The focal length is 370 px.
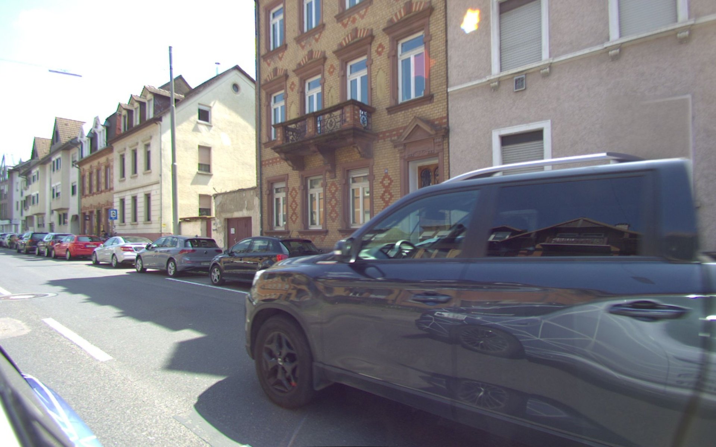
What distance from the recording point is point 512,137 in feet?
30.1

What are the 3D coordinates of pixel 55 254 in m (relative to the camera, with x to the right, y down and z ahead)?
(-17.40, 1.87, 21.81)

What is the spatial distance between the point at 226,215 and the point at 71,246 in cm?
989

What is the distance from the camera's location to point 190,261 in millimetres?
12511

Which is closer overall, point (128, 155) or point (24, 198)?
point (128, 155)

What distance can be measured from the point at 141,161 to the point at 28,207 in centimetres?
4262

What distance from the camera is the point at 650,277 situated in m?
1.55

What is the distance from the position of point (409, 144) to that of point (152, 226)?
1943 cm

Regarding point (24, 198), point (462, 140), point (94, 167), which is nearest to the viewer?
point (462, 140)

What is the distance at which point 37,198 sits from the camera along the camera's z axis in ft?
150

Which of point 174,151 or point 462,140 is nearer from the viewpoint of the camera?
point 462,140

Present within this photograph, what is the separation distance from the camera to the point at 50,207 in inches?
1572

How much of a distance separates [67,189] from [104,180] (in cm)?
1153

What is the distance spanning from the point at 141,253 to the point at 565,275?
15200mm

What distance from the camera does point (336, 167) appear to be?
13.0 metres

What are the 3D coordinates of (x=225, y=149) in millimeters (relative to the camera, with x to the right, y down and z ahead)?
(-8991, -5037, 26410)

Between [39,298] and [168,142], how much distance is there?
16814 mm

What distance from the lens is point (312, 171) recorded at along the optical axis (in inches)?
543

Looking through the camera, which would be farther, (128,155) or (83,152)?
(83,152)

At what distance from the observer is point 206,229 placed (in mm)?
19553

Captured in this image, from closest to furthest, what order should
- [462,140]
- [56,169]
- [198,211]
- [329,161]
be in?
1. [462,140]
2. [329,161]
3. [198,211]
4. [56,169]

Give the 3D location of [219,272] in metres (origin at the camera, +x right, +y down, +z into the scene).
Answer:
(-3.78, 1.41, 10.62)

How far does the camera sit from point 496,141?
9331 mm
